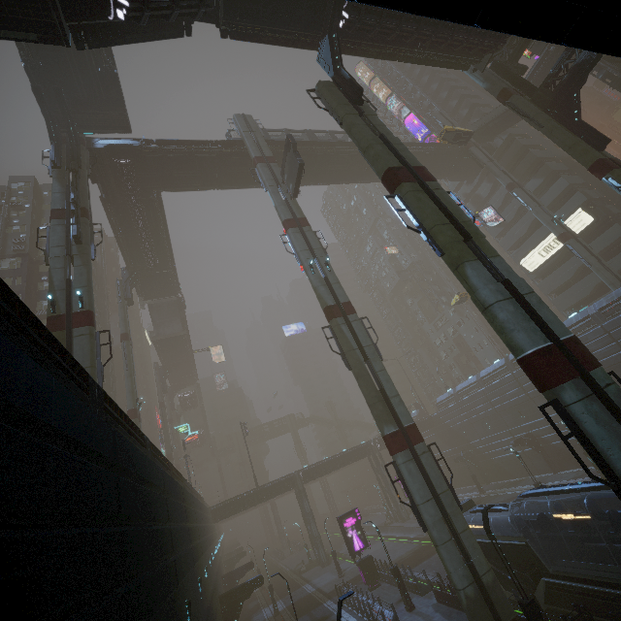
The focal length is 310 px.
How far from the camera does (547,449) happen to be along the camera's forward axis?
38.1 meters

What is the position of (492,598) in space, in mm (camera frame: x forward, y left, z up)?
(14336, -8400, -13283)

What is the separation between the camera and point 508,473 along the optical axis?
44.1 meters

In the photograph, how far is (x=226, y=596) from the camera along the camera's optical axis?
24.8m

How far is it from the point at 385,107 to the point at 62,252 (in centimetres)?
7111

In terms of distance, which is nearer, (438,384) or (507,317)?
(507,317)

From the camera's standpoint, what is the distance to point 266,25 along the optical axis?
51.9ft

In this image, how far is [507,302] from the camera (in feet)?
33.1

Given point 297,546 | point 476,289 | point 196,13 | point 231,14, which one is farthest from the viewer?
point 297,546

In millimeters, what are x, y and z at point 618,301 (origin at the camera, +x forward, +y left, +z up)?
(29734, -29502, 883)

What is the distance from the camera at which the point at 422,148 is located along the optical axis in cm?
4281

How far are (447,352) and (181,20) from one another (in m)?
69.5

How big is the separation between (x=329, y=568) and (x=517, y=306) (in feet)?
149

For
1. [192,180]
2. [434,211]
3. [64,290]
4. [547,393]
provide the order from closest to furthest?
1. [547,393]
2. [434,211]
3. [64,290]
4. [192,180]

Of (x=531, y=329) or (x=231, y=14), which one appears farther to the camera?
(x=231, y=14)

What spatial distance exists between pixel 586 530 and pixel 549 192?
44.5m

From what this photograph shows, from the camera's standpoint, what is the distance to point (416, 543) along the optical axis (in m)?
38.4

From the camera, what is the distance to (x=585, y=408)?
8.34 metres

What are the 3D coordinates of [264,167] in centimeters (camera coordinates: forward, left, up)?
(2939, 436, 1355)

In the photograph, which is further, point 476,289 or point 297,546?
point 297,546

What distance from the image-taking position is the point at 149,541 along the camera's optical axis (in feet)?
24.6

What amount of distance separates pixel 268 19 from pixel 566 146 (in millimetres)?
19749

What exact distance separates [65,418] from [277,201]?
2522 centimetres
